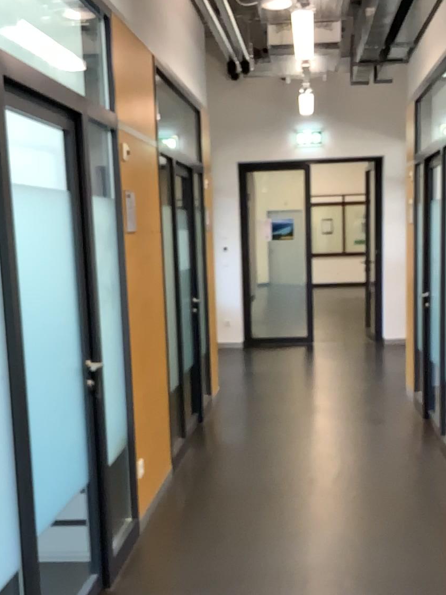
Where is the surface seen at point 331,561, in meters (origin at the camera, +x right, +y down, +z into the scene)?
(0.51, 1.24, 3.89)

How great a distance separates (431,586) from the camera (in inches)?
141

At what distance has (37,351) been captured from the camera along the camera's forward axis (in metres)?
3.89

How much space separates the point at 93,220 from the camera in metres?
3.61

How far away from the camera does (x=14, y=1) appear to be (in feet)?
14.9

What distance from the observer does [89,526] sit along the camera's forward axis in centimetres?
370

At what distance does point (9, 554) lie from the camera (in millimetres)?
2632

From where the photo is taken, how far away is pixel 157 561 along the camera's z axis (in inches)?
158

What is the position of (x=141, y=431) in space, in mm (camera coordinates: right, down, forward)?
(-468, 764, 4844)

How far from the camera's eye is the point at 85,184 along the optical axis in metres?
3.61

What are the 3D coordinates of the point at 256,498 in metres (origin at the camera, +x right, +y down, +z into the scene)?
(0.19, 1.17, 4.88)

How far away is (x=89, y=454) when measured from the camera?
146 inches
